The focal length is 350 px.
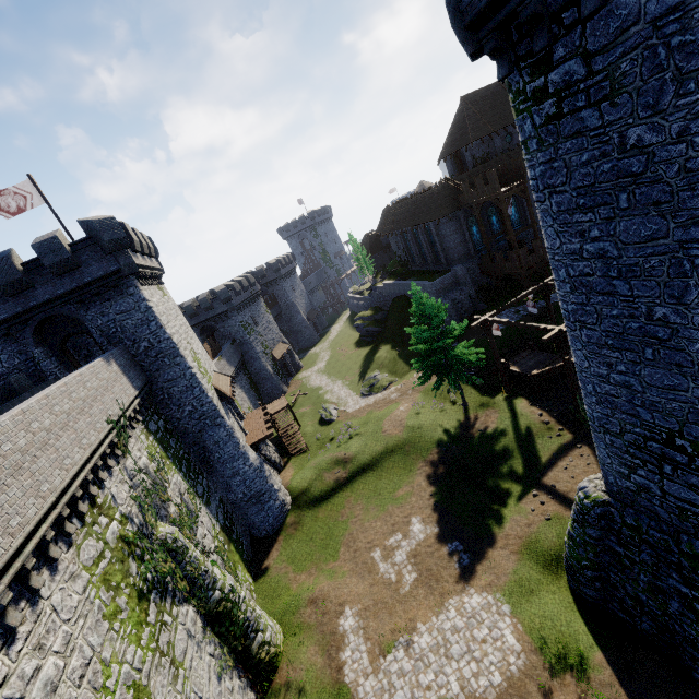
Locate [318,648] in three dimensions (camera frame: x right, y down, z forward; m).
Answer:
(-1.47, 14.13, 16.53)

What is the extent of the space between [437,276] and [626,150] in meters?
35.4

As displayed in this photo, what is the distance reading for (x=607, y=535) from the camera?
12.1 metres

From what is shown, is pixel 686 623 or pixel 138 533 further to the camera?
pixel 138 533

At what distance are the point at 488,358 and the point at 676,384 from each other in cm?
2467

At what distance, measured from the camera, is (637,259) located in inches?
289

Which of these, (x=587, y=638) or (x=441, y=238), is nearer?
(x=587, y=638)

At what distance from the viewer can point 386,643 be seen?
51.3 ft

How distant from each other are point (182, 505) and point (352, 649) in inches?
412

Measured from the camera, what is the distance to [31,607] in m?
8.27

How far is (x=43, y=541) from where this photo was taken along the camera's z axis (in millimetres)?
9195

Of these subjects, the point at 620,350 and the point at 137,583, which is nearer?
the point at 620,350

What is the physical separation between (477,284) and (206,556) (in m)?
37.4

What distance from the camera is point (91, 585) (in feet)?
33.5

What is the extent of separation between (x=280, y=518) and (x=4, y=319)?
20.6 m

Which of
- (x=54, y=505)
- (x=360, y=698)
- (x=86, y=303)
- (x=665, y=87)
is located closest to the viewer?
(x=665, y=87)

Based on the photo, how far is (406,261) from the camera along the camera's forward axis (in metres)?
51.2

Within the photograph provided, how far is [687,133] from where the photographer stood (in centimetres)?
571

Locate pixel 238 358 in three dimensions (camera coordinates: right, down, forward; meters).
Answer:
(-14.66, 1.23, 46.22)

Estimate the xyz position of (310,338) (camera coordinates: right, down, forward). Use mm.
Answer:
(-7544, -2231, 68000)

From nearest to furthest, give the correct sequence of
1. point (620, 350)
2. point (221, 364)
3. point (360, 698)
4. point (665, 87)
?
point (665, 87), point (620, 350), point (360, 698), point (221, 364)

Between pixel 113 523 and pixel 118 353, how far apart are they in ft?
34.4

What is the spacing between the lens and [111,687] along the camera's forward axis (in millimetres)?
9117
